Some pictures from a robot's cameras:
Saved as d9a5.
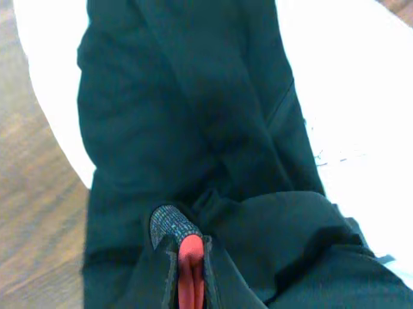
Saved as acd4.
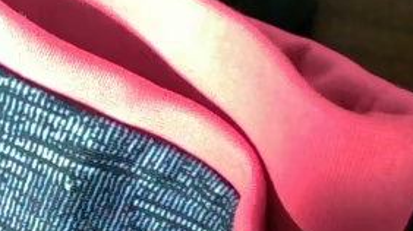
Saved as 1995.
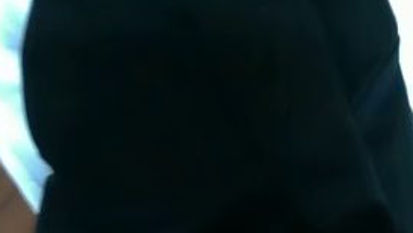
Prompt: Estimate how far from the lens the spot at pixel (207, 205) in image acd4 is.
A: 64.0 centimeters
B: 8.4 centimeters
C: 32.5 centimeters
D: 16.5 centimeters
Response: B: 8.4 centimeters

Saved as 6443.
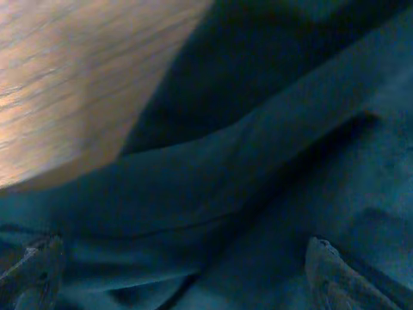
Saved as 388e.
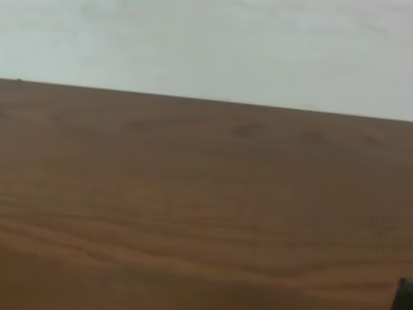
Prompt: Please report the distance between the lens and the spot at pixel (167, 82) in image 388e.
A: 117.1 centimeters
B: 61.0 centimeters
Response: B: 61.0 centimeters

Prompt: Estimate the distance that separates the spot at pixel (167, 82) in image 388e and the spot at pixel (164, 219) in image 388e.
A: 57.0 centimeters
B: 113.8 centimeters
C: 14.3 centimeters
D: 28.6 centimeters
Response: D: 28.6 centimeters

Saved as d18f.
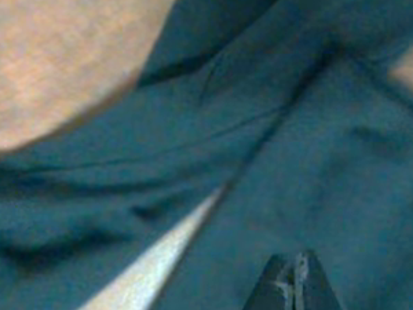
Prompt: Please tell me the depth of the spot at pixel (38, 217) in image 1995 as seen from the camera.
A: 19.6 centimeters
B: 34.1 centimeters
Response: A: 19.6 centimeters

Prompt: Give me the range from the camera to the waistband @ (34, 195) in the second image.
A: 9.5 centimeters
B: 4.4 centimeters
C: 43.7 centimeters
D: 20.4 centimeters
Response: A: 9.5 centimeters

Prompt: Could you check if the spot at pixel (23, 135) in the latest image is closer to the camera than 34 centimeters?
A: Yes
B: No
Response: A: Yes

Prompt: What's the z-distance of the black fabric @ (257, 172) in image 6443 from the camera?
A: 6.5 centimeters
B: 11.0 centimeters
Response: B: 11.0 centimeters

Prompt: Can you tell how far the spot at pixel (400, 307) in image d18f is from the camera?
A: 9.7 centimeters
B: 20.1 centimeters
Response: B: 20.1 centimeters

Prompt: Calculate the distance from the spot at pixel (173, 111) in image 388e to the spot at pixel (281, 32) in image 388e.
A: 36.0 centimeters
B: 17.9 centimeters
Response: B: 17.9 centimeters

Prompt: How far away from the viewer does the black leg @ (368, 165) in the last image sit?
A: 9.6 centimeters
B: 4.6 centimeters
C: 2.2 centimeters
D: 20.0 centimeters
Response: D: 20.0 centimeters

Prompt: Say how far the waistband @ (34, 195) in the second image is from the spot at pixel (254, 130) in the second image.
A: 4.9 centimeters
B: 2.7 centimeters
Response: A: 4.9 centimeters

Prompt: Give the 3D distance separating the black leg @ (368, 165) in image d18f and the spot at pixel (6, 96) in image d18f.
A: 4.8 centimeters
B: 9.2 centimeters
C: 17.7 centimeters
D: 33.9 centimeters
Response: C: 17.7 centimeters

